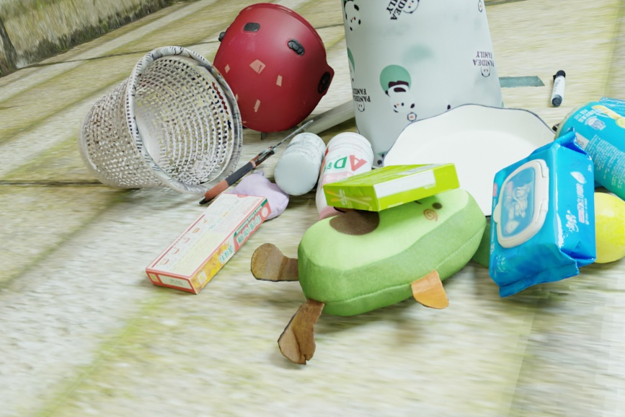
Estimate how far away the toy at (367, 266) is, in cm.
64.8
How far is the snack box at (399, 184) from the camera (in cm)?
66.8
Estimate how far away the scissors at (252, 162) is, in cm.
94.8
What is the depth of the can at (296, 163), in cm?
92.4
